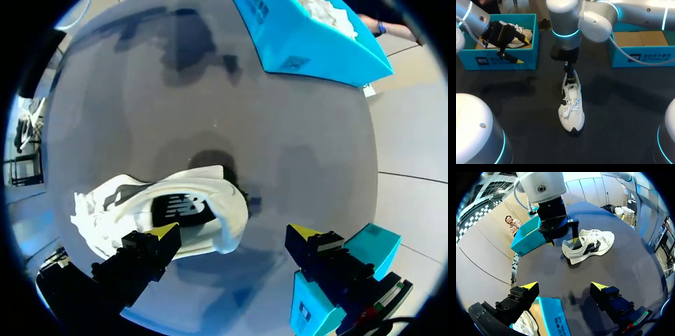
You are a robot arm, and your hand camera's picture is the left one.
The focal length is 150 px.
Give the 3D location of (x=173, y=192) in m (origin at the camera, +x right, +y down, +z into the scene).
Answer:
(-0.054, 0.018, 0.124)

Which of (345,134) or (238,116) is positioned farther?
(345,134)

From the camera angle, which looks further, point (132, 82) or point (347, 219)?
point (347, 219)

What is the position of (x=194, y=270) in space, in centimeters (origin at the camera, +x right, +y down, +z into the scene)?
(-7.2, 17.9, 21.9)

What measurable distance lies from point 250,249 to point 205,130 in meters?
0.208

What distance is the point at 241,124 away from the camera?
0.691ft

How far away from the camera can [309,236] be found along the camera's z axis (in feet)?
0.251

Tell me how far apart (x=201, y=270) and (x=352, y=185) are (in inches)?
14.30

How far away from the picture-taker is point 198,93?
0.645 ft

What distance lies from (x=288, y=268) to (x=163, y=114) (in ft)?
1.219

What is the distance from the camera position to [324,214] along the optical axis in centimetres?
25.0

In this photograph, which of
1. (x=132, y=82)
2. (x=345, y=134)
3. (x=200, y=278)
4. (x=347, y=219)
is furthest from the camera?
(x=347, y=219)

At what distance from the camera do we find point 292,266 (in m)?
0.251

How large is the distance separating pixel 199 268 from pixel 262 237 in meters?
0.127

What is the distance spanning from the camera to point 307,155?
23.2 centimetres

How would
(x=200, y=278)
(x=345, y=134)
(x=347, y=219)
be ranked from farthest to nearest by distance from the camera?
1. (x=347, y=219)
2. (x=345, y=134)
3. (x=200, y=278)

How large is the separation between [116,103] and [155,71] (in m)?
0.086

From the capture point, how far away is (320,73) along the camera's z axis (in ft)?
0.662

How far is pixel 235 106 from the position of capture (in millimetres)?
207

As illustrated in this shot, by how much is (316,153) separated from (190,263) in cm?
29.7

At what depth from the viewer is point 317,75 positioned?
0.216 m

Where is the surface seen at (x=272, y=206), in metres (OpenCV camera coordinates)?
(0.063, 0.055, 0.229)
